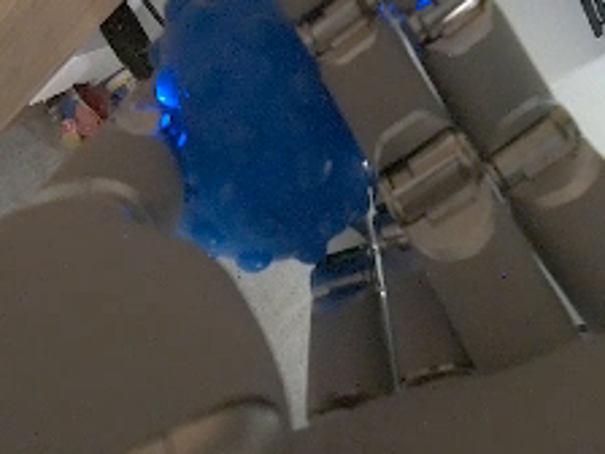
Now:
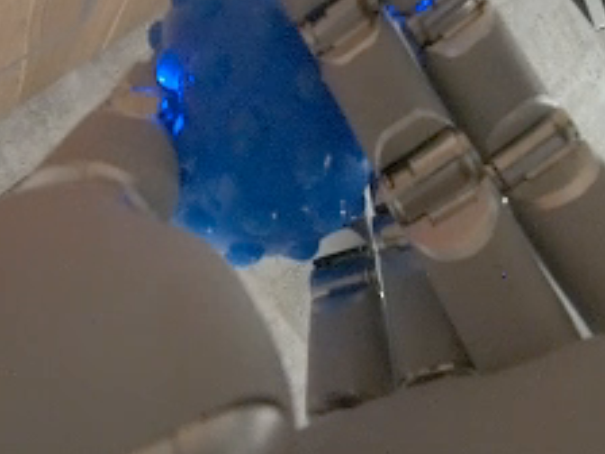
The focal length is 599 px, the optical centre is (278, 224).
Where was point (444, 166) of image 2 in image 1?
moved
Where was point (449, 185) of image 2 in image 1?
moved
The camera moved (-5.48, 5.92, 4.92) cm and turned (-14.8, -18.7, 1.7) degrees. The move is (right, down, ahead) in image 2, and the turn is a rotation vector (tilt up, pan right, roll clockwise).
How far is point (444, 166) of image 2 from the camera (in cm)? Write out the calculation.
In image 1: it moved, so can't triangulate
Estimated depth ~ 9.2 cm
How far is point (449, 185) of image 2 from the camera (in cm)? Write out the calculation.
In image 1: it moved, so can't triangulate
Estimated depth ~ 9.2 cm
